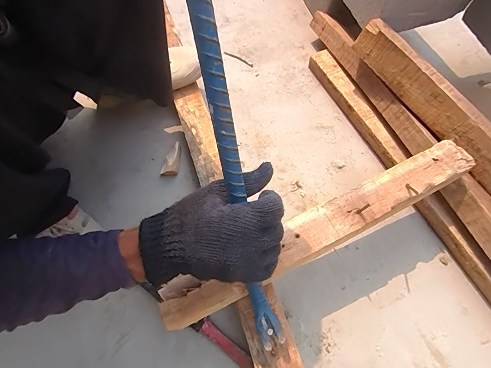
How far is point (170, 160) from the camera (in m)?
0.521
